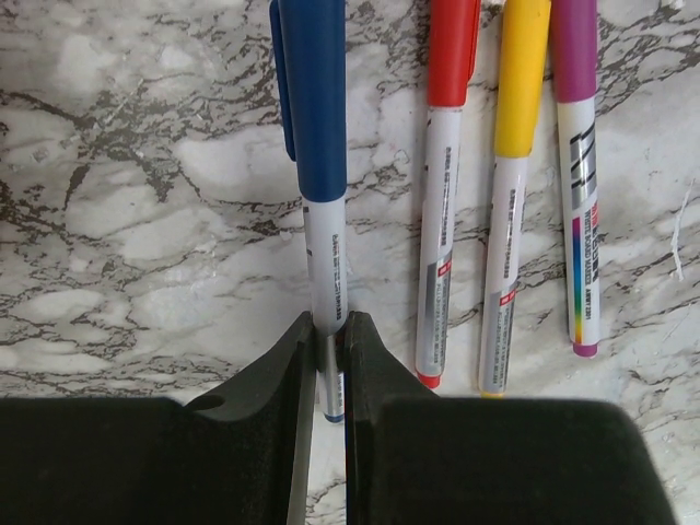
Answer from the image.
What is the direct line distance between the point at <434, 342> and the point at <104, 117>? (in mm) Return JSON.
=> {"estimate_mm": 124}
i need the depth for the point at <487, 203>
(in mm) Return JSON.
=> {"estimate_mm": 143}
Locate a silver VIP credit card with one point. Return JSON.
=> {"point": null}
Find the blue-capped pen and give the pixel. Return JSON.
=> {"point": [317, 98]}
